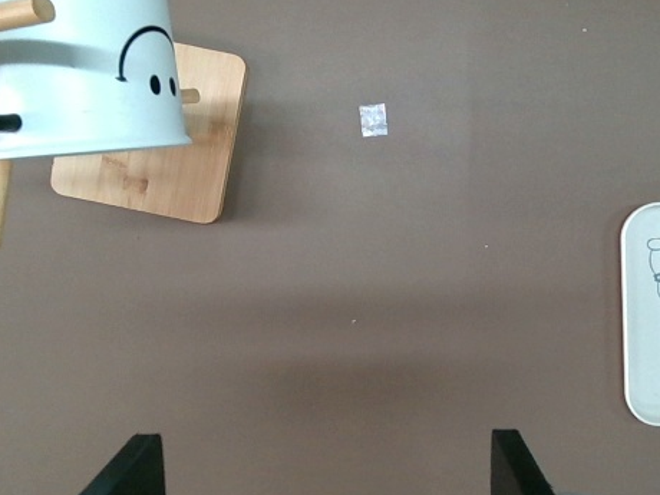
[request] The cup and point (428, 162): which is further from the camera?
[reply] point (428, 162)
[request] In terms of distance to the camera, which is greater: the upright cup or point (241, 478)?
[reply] The camera can't see the upright cup from here.
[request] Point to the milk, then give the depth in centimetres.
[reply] This photo doesn't show any milk.
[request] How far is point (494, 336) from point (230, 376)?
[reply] roughly 26.1 centimeters
